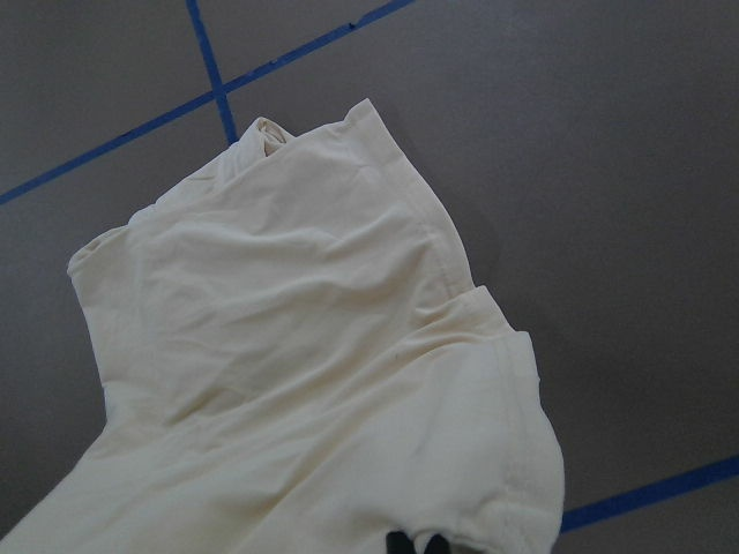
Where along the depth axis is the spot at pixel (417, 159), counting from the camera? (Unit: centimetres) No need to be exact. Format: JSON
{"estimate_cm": 40}
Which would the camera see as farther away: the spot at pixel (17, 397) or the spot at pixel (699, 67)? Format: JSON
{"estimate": "spot at pixel (17, 397)"}
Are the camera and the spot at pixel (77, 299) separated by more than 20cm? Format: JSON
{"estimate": true}
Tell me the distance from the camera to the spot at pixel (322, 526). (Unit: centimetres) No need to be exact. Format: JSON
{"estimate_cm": 25}
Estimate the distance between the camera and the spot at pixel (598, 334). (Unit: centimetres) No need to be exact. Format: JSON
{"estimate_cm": 33}
